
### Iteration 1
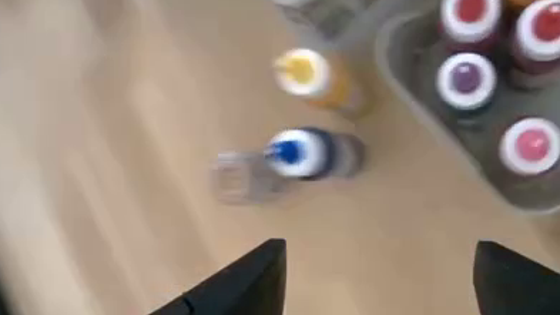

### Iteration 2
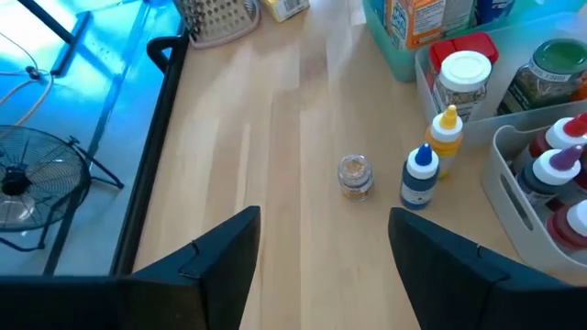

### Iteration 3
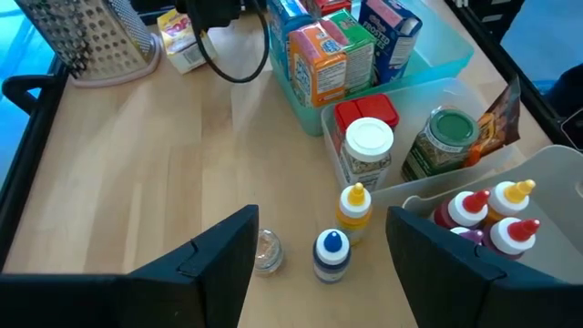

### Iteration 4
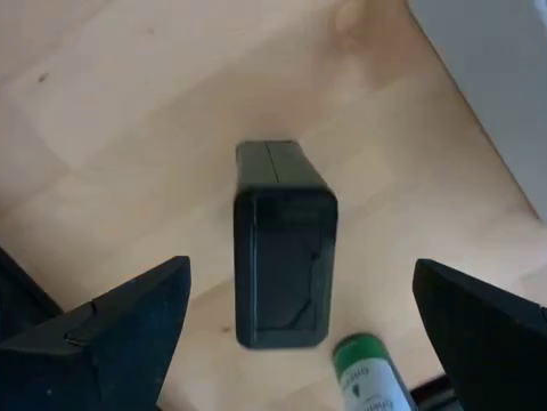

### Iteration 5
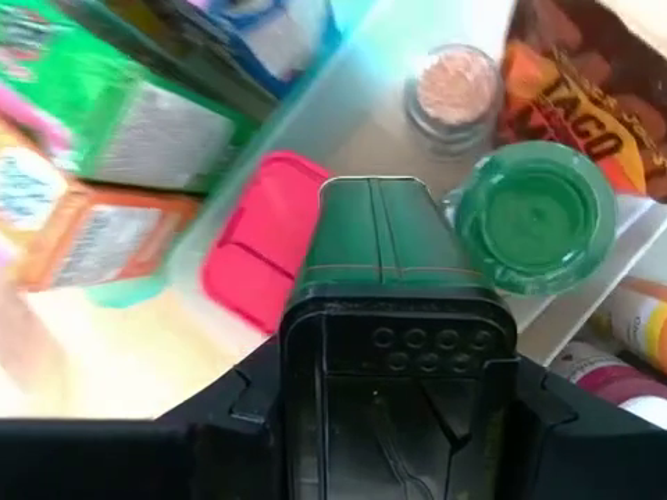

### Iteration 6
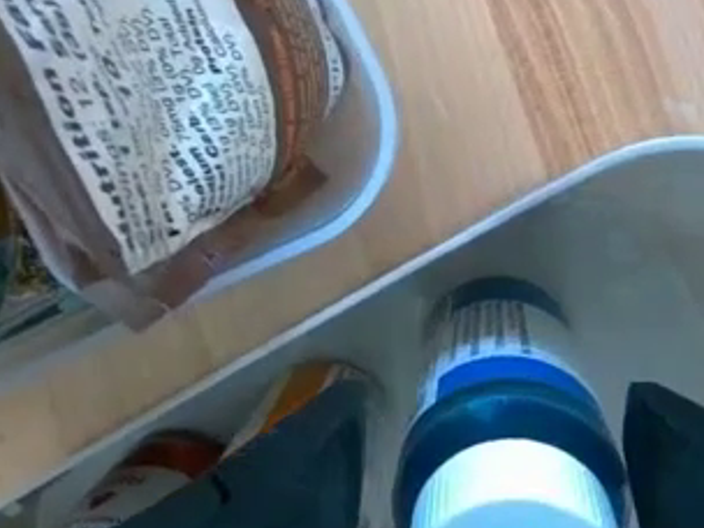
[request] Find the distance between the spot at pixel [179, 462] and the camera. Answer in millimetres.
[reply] About 183 millimeters
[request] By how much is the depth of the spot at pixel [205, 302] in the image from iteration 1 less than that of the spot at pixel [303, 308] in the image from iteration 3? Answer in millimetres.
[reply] 234 millimeters
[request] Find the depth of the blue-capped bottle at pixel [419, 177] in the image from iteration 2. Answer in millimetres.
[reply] About 278 millimeters
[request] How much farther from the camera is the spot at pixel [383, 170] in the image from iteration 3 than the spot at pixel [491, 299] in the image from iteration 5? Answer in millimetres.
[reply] 238 millimeters
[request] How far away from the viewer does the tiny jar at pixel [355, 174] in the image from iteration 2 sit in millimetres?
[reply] About 329 millimeters
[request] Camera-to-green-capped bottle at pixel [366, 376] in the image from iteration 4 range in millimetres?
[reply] About 205 millimeters
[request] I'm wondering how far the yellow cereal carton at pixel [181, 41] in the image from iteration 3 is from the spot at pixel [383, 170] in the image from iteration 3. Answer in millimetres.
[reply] About 390 millimeters
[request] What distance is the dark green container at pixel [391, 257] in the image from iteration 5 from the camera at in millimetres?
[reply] About 79 millimeters
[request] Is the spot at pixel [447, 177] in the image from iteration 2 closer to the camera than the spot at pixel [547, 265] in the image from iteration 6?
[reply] No
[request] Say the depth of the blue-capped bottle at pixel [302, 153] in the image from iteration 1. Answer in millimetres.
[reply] About 263 millimeters
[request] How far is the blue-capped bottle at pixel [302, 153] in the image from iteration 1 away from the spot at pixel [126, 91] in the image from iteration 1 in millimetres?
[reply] About 240 millimeters
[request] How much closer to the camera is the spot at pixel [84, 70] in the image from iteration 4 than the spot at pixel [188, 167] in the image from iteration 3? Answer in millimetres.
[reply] 242 millimeters
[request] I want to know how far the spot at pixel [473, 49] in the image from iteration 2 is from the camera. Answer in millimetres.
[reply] About 332 millimeters
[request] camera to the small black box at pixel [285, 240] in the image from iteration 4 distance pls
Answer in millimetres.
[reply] About 108 millimeters
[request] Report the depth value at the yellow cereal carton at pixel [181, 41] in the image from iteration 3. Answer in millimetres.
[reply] About 480 millimeters
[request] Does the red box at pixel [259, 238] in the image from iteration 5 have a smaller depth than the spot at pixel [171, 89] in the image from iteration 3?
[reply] Yes
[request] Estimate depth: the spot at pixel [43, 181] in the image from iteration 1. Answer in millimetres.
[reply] About 480 millimeters
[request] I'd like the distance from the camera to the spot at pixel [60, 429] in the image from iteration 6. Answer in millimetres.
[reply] About 203 millimeters
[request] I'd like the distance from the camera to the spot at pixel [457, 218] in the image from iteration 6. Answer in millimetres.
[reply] About 182 millimeters
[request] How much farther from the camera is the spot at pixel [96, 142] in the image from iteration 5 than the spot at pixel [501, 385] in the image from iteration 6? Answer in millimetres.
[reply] 34 millimeters
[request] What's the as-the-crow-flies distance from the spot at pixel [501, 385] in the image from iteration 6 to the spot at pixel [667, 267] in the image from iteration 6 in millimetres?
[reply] About 89 millimeters
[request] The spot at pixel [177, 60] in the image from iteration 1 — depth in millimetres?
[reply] About 418 millimeters
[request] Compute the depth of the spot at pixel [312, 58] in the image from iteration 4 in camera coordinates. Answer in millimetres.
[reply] About 173 millimeters
